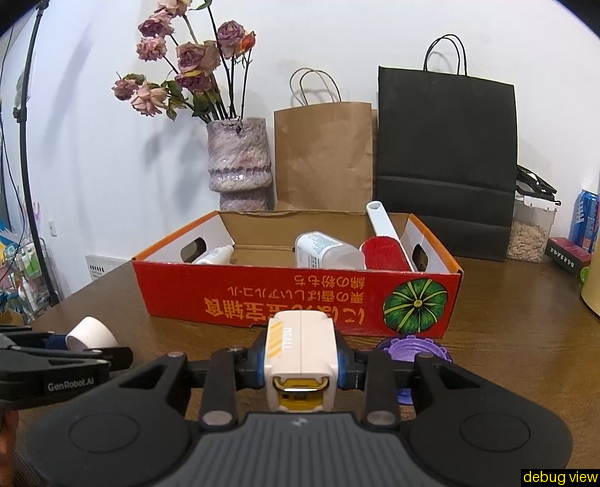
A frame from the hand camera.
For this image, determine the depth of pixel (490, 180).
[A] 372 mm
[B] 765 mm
A
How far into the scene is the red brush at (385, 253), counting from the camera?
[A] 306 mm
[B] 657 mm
A
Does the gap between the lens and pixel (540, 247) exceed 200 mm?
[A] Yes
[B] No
A
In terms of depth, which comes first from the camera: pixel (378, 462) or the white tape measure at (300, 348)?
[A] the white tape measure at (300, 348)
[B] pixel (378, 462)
B
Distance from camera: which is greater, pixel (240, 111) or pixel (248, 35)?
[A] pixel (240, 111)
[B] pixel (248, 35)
A
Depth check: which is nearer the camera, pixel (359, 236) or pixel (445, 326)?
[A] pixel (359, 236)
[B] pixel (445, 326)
B
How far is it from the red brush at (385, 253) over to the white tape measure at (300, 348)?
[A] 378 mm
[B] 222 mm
B
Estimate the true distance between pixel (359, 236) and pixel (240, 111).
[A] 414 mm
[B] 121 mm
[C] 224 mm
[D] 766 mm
A
